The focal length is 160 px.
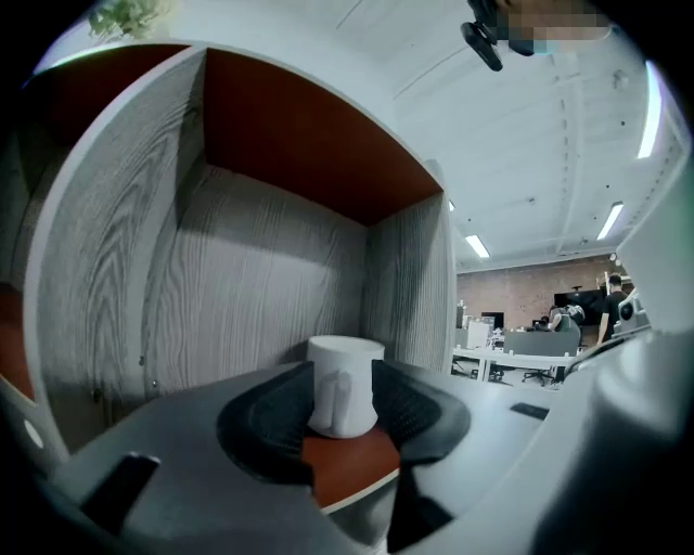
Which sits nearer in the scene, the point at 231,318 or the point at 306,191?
the point at 231,318

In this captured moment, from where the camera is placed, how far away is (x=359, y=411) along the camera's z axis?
126mm

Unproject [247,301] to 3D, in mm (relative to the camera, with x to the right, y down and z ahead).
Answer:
(-105, 25, 157)

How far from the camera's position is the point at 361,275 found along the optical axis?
253mm

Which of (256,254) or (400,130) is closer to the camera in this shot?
(256,254)

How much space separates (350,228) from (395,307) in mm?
136

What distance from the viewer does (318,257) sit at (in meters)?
0.211

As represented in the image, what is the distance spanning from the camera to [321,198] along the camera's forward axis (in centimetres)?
20.5

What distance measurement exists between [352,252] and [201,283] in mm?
197

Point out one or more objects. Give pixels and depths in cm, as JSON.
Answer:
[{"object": "white cup", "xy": [345, 385], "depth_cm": 12.3}]

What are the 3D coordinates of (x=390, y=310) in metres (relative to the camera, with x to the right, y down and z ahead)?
(0.054, 0.040, 0.200)

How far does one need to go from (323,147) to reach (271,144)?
5.1 centimetres

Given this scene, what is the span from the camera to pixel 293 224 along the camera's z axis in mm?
193

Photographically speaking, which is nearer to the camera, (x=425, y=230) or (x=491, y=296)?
(x=425, y=230)

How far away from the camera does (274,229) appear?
0.589 feet

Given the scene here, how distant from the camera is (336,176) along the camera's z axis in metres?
0.163

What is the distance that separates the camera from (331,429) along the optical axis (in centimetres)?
11.7

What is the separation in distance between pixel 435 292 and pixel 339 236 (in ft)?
0.485
